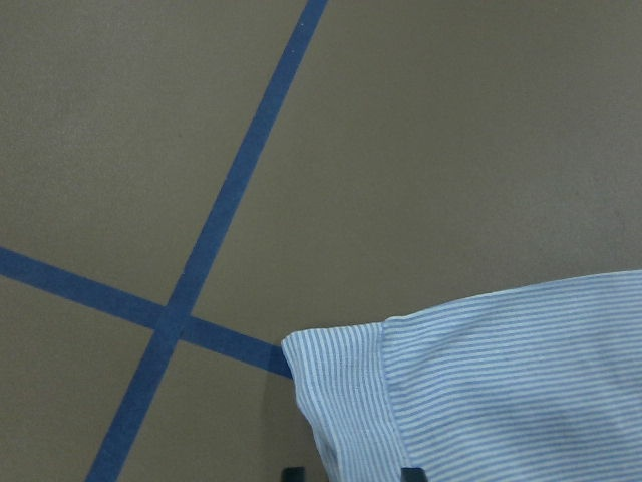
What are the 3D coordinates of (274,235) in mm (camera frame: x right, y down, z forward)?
(-20, -4, 200)

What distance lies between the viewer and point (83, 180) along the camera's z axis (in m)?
0.196

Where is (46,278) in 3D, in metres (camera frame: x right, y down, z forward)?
(-0.106, 0.013, 0.180)

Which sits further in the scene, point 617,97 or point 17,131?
point 617,97

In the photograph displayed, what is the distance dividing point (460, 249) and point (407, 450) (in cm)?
8.9

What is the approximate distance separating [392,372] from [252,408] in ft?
0.182

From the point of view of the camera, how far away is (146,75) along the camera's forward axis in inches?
8.58

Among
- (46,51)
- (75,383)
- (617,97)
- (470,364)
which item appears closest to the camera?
(75,383)

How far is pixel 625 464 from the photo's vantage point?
0.186m

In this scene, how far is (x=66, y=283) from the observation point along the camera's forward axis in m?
0.181

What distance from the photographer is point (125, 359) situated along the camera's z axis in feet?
0.573

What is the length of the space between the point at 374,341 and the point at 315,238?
0.166 ft

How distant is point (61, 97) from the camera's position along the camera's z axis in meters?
0.208

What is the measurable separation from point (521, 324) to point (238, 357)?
12.0 cm

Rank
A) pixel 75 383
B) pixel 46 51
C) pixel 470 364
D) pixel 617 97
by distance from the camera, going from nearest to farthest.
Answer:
pixel 75 383
pixel 470 364
pixel 46 51
pixel 617 97

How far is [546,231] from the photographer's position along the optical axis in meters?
0.221

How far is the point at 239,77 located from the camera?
0.739 ft

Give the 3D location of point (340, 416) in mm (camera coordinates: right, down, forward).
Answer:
(7, 61, 166)

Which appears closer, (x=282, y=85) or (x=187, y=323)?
(x=187, y=323)

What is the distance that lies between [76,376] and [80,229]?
5.8 cm

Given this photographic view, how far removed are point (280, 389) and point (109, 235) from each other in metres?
0.092

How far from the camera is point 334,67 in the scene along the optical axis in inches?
9.29

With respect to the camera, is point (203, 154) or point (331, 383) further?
point (203, 154)
